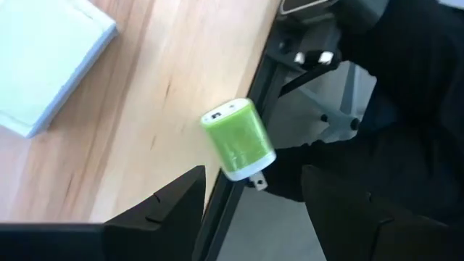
1. Which way is the flat white box at (43, 59) from the hand, and how far along each of the hand's axes? (in mm) Count right and down and forward as positive.
-84, -51, -2
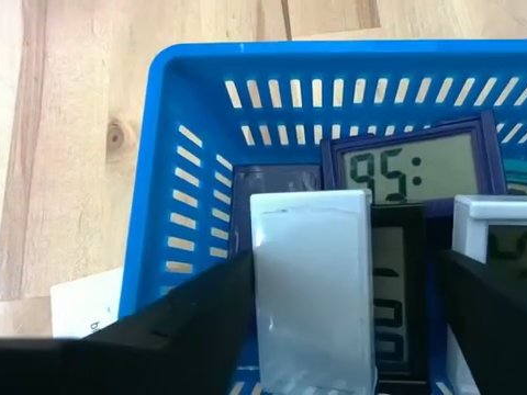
2. Which way is the blue tray at (170, 165) from the hand, and how far along each of the hand's axes? (in mm) Count right and down and forward as positive.
-52, -30, 3
